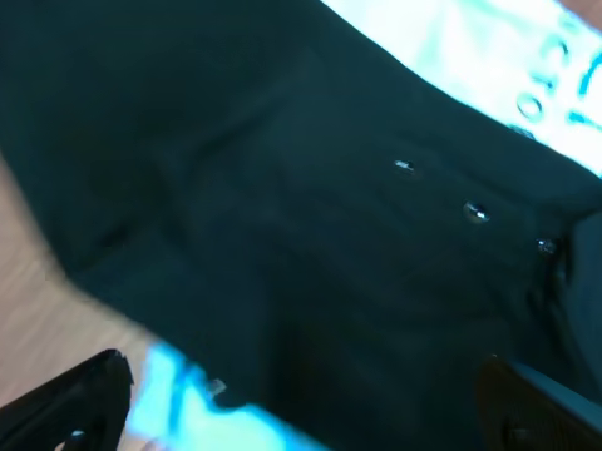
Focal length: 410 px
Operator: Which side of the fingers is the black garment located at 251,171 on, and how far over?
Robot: Left by 2.9 centimetres
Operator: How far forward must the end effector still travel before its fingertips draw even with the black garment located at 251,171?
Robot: 14.6 centimetres
